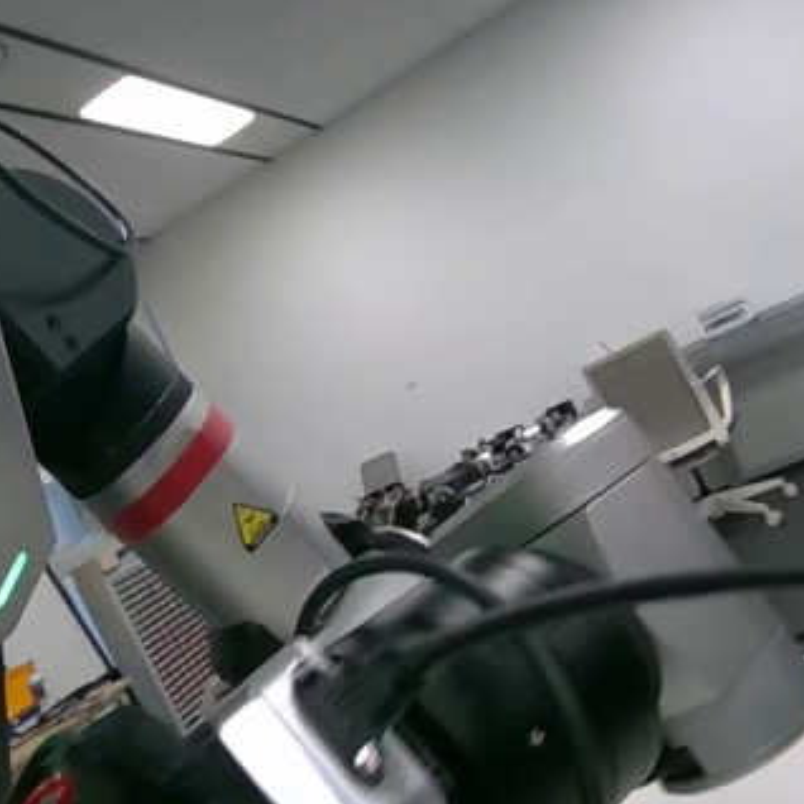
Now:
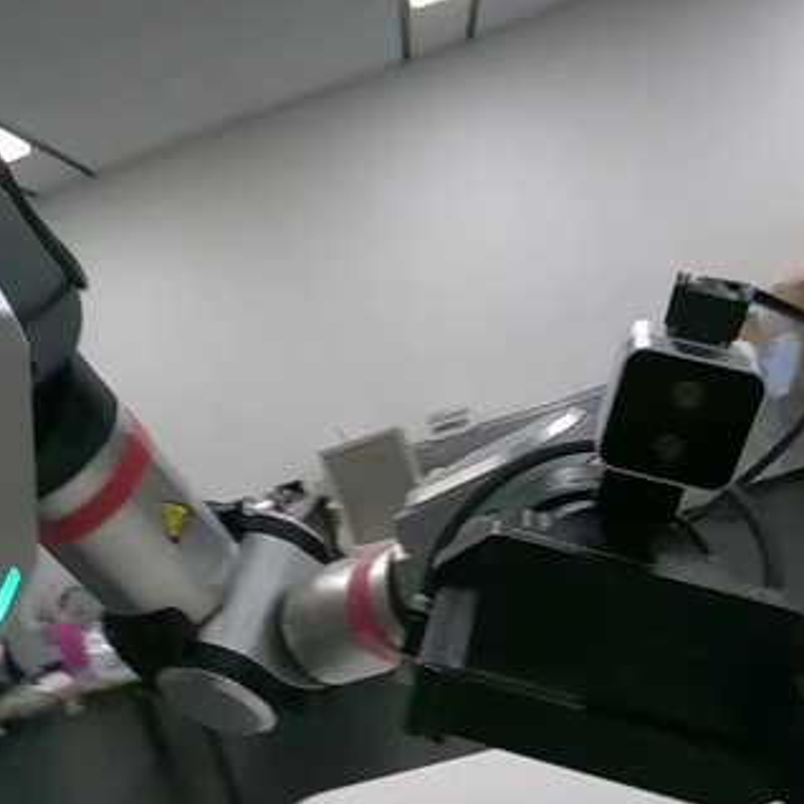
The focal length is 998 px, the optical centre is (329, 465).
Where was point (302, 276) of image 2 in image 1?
[542, 189]
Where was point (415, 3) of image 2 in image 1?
out of view
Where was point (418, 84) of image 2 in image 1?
out of view
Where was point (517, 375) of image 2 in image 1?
[796, 252]
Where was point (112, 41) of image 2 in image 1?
out of view
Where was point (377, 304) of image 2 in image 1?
[627, 203]
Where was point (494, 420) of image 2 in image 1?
[775, 307]
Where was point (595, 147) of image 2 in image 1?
out of view
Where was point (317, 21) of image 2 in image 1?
out of view
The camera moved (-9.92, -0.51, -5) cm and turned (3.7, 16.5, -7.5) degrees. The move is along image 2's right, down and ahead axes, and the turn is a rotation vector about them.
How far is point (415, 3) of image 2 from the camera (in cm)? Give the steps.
Match in image 1: out of view, so can't triangulate
Depth ≈ 434.3 cm
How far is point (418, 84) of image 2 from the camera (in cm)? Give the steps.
Match in image 1: out of view, so can't triangulate
Depth ≈ 495.3 cm
